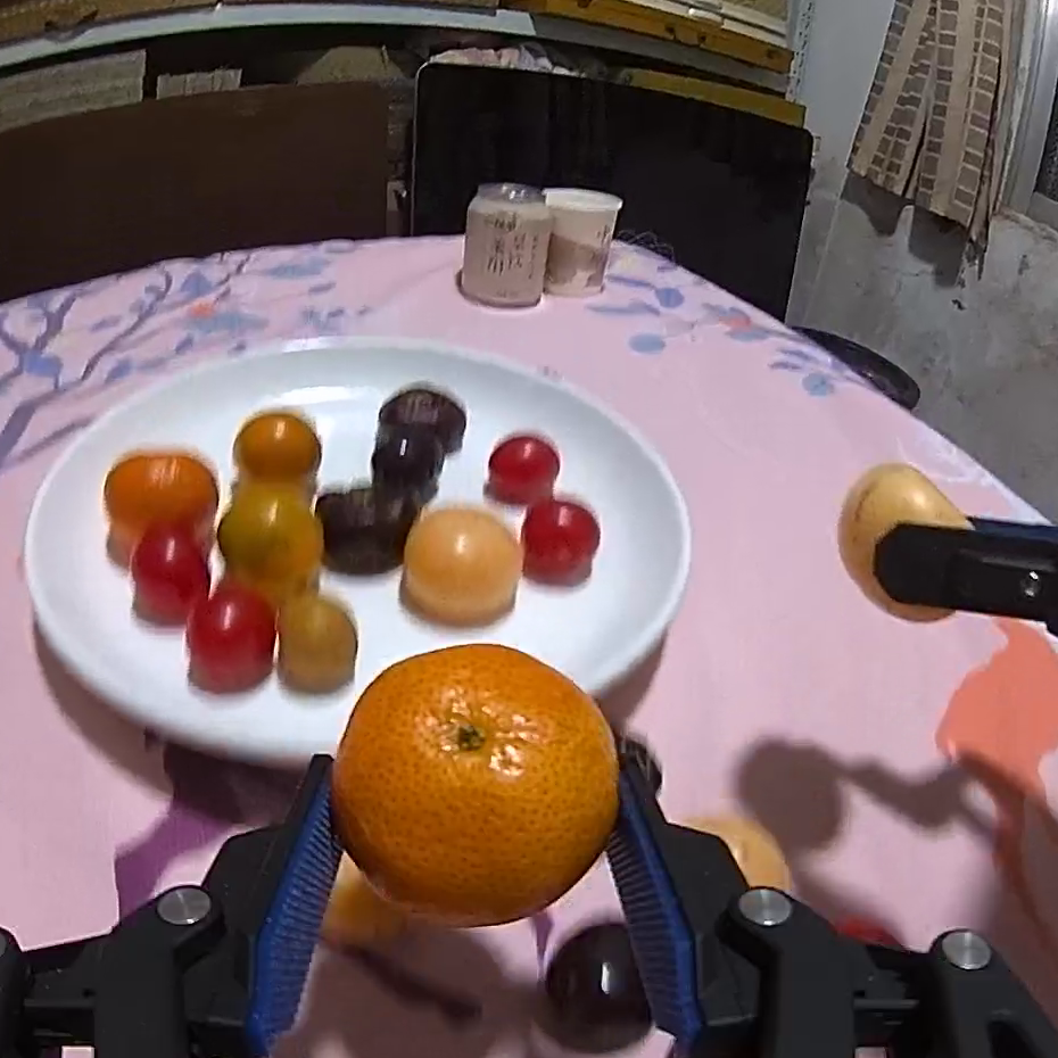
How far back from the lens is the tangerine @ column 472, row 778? 9.5 cm
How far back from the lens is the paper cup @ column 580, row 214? 48.7 cm
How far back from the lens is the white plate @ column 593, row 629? 24.6 cm
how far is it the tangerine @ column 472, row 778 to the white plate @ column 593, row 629 15.8 cm
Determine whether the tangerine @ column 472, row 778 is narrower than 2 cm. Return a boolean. false
